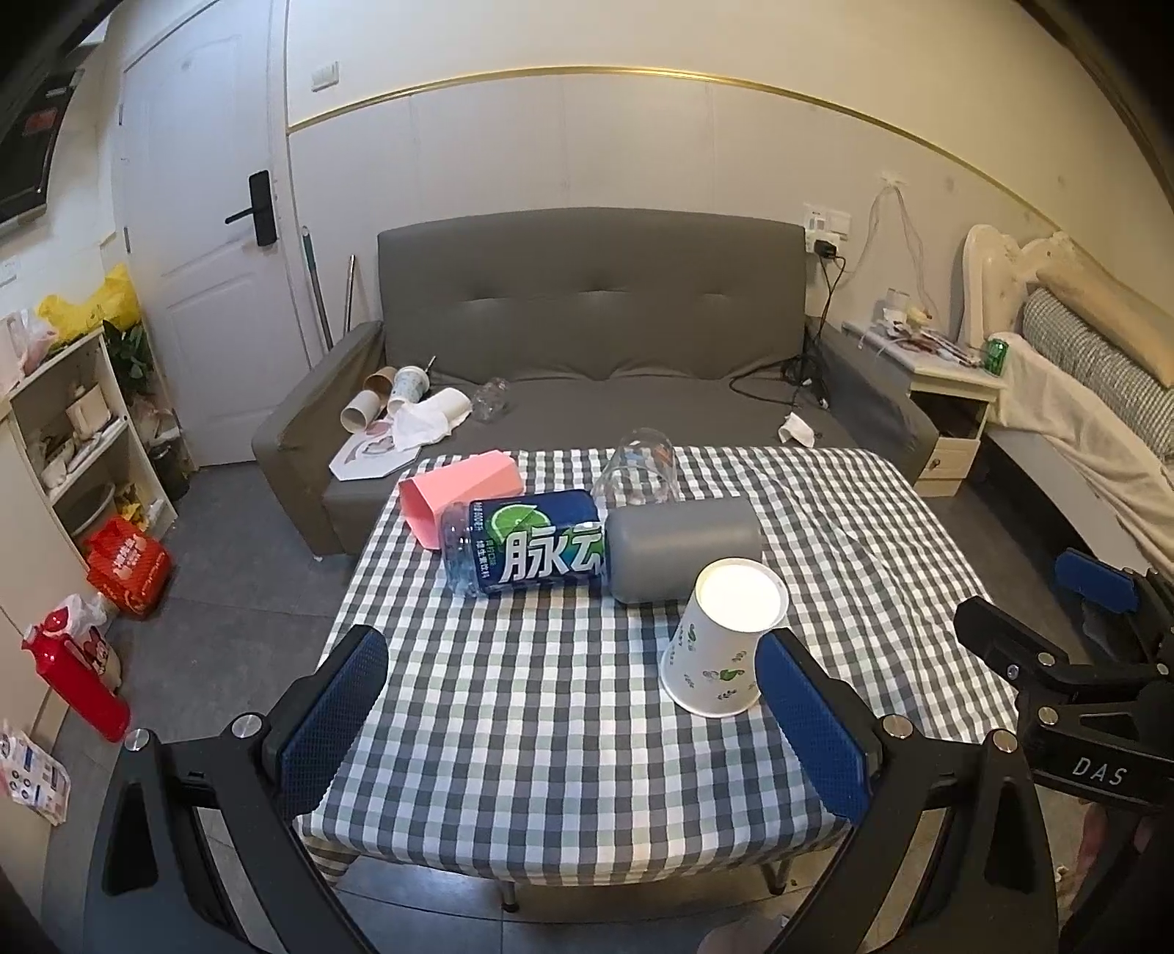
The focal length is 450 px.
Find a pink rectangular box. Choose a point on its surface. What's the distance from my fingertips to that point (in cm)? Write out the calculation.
Where the fingertips would meet: pixel (569, 620), depth ≈ 13.1 cm
Pink rectangular box: pixel (491, 475), depth ≈ 38.2 cm
Ahead = object depth - fingertip depth = 38.2 - 13.1 = 25.1 cm
Right of the fingertips ≈ -6.7 cm
Down from the fingertips ≈ -5.8 cm
Straight-line distance = sqrt(ahead^2 + right^2 + down^2) = sqrt(25.1^2 + (-6.7)^2 + (-5.8)^2) = 26.6 cm
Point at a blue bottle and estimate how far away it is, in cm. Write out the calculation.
Position in the image: (503, 544)
Edges: (442, 552), (602, 532)
Apparent span = sqrt((602 - 442)^2 + (552 - 532)^2) = 161 px
Actual span ≈ 11.1 cm
Distance from the camera = focal length * actual span / apparent span = 450 * 11.1 / 161 = 31.0 cm
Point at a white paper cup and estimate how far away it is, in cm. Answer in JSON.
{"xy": [739, 601], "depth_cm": 22.6}
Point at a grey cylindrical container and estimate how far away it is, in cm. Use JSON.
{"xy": [658, 544], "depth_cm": 29.2}
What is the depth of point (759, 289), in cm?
103.7
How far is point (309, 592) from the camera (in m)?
1.010
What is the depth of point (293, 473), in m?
0.777
